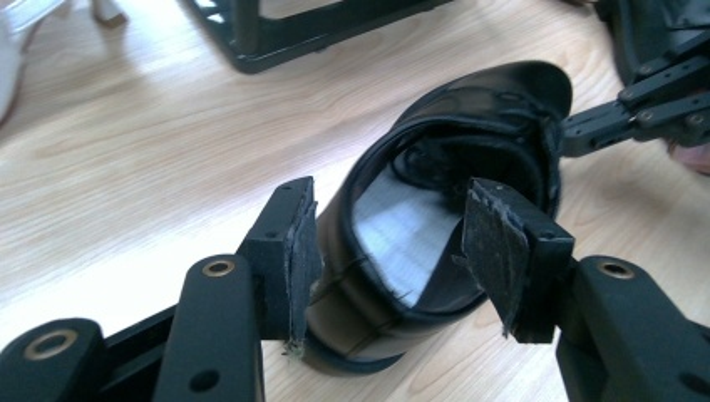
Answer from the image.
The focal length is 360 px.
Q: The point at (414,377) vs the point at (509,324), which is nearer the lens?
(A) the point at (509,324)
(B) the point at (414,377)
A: (A)
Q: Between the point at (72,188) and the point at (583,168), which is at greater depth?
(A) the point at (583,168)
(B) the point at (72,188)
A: (A)
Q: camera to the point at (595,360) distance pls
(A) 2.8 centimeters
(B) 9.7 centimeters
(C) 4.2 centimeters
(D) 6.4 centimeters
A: (D)
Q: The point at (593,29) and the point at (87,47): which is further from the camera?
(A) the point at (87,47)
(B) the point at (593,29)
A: (B)
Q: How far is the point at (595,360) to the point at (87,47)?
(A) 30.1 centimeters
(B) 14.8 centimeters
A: (A)
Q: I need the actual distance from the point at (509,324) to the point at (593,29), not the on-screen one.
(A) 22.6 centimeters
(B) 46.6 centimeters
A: (B)
